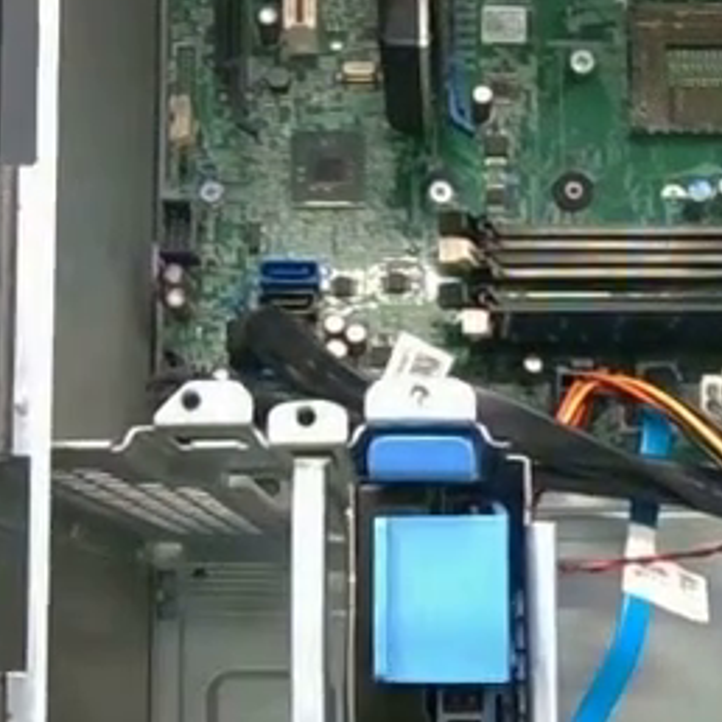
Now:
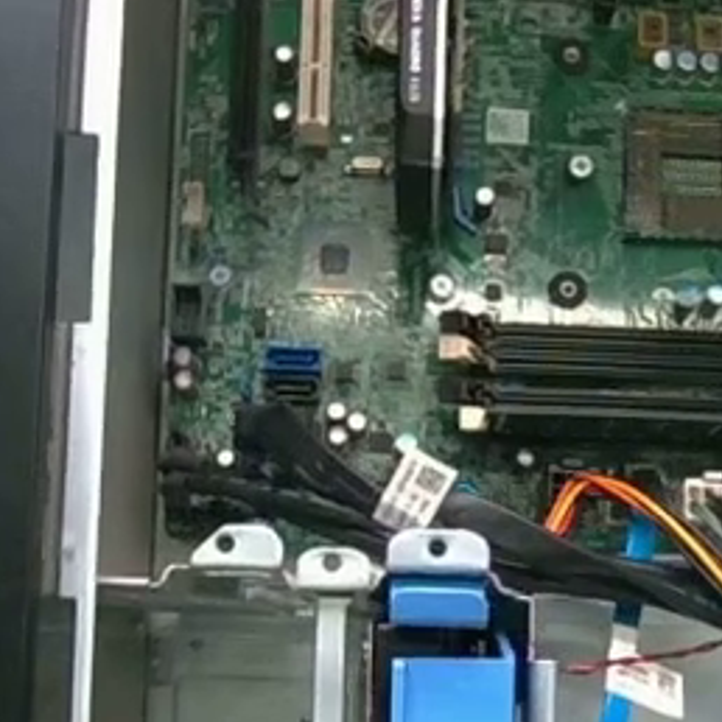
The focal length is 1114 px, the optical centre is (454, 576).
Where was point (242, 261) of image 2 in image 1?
[233, 177]
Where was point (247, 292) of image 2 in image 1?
[240, 208]
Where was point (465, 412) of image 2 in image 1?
[468, 317]
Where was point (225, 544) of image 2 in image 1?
[190, 401]
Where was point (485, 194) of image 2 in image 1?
[482, 92]
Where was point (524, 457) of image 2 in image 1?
[532, 363]
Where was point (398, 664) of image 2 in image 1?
[380, 523]
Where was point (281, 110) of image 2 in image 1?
[266, 15]
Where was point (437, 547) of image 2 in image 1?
[420, 394]
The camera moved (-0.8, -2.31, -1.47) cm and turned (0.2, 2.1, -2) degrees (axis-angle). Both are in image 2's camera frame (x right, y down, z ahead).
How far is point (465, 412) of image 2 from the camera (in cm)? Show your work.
Match in image 1: (468, 317)
Lens distortion: small
Without the rotation = (468, 317) rotated by (-0.2, -2.1, 2) degrees = (436, 321)
Disparity in y = 321 - 412 = -91 px
Pixels from centre = 321 - 576 = -255 px
Depth = (focal length · move down - pixels from centre · move ahead) / disparity = (1114 · (-2.31) - (-255) · (-1.47)) / (-91) = (-2573.34 - 374.85) / (-91) = -2948.19 / (-91) = 32.4 cm
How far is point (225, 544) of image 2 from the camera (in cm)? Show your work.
Match in image 1: (190, 401)
Lens distortion: small
Without the rotation = (190, 401) rotated by (-0.2, -2.1, 2) degrees = (153, 393)
Disparity in y = 393 - 544 = -151 px
Pixels from centre = 393 - 576 = -183 px
Depth = (focal length · move down - pixels from centre · move ahead) / disparity = (1114 · (-2.31) - (-183) · (-1.47)) / (-151) = (-2573.34 - 269.01) / (-151) = -2842.35 / (-151) = 18.8 cm
